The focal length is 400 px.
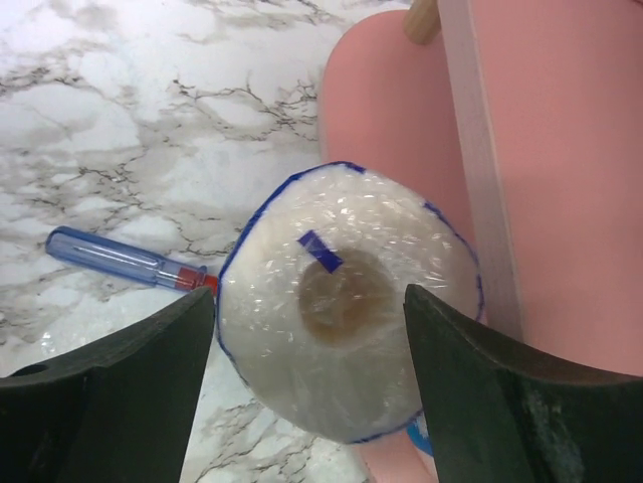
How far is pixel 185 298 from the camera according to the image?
13.1 centimetres

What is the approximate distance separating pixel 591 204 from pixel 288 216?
0.102 m

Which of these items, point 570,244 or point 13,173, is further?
point 13,173

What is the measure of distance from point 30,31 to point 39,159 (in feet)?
0.304

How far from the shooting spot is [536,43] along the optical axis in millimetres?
125

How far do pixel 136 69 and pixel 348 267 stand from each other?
0.239m

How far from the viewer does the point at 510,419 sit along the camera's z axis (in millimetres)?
65

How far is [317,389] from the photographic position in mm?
150

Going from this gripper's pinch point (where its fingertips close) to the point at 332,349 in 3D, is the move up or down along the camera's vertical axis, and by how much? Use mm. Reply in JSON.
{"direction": "down", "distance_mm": 21}

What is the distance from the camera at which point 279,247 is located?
0.152 metres

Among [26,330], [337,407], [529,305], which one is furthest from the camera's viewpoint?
[26,330]

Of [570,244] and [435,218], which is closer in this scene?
[570,244]

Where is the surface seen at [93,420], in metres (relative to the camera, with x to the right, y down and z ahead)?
(-0.042, 0.032, 0.072)

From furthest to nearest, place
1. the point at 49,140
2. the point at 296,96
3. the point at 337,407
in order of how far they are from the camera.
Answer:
the point at 296,96, the point at 49,140, the point at 337,407

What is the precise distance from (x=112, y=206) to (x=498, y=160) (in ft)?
0.805

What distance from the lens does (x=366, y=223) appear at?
153 millimetres

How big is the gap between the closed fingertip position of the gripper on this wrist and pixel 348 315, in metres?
0.018

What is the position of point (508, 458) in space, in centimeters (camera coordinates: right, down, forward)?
(3.2, 3.7, 6.8)

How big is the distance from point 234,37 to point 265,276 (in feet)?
0.791

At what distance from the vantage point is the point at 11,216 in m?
0.248

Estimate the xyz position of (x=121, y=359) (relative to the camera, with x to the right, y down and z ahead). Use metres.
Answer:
(-0.043, 0.024, 0.082)

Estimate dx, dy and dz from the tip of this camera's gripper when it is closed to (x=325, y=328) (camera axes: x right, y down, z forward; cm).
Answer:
(0.6, 1.3, 0.4)

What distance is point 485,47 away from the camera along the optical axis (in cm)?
12.0

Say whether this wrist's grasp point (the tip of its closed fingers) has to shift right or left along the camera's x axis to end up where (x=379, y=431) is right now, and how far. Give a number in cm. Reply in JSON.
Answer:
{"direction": "right", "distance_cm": 2.7}

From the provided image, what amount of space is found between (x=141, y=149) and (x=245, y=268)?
0.577 ft

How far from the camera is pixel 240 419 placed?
0.866ft

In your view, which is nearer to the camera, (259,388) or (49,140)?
(259,388)
